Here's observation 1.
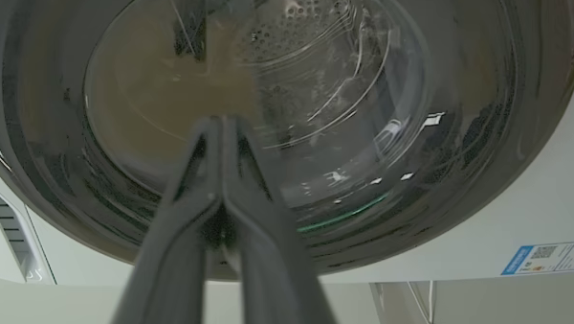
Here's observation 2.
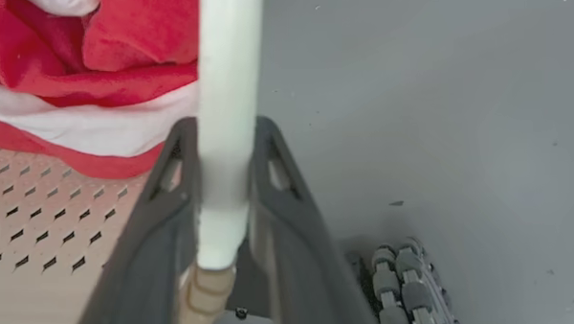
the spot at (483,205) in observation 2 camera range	48.5 centimeters
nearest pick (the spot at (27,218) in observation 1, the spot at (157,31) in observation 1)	the spot at (157,31) in observation 1
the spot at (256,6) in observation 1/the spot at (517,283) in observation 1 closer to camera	the spot at (256,6) in observation 1
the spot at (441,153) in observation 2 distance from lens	46.7 centimeters
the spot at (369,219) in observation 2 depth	50.8 centimeters
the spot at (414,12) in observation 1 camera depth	36.1 centimeters
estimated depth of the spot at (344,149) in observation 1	51.3 centimeters
